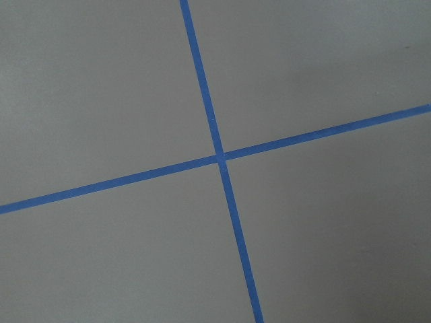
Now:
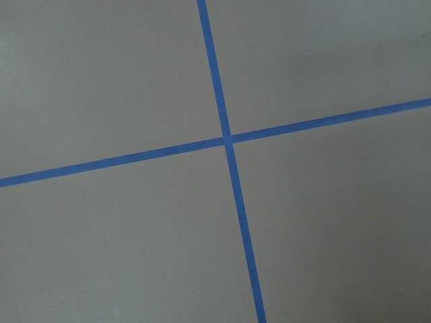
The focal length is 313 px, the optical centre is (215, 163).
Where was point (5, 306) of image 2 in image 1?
out of view
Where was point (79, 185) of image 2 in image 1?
[79, 208]
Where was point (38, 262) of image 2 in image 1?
[42, 285]
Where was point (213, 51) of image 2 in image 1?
[202, 73]
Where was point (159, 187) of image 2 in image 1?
[156, 206]
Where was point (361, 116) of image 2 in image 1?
[349, 128]
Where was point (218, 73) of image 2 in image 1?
[208, 94]
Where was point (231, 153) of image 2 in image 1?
[224, 169]
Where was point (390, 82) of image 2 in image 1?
[376, 94]
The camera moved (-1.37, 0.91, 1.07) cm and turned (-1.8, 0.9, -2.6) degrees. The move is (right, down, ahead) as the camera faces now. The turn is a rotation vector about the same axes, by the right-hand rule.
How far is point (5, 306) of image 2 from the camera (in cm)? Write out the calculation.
Same point in image 1: out of view, so can't triangulate
Estimated depth ≈ 37.7 cm
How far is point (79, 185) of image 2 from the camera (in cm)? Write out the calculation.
Same point in image 1: (79, 208)
Lens distortion: small
With the camera's turn undone = (79, 208) rotated by (1.8, -0.9, 2.6) degrees = (72, 192)
Disparity in x = 72 − 79 = -7 px, too small to triangulate
Estimated depth ≈ 37.6 cm
